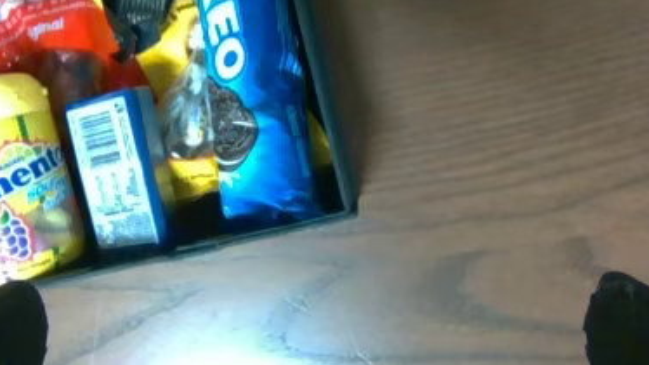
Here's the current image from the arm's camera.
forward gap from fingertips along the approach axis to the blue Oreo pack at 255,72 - 15.2 cm
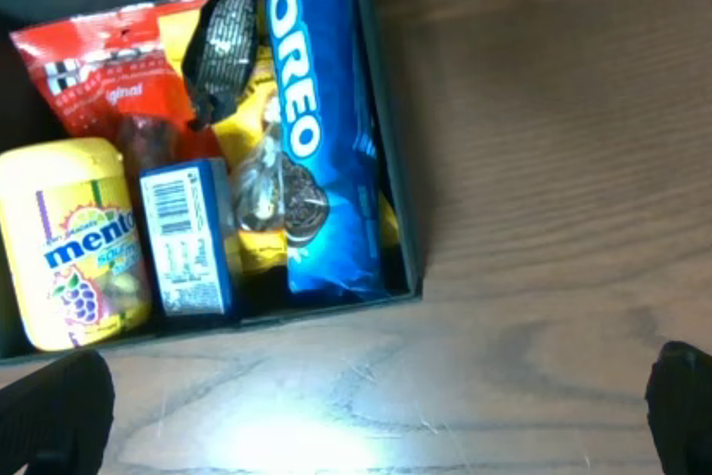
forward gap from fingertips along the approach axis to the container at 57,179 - 14.8 cm
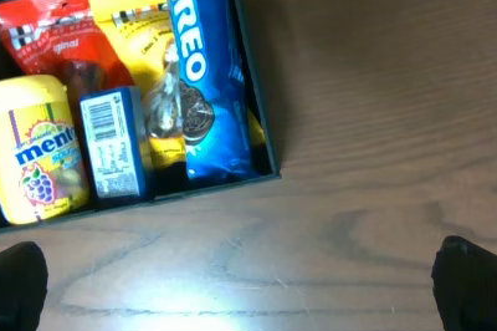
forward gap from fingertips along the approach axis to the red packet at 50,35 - 22.9 cm
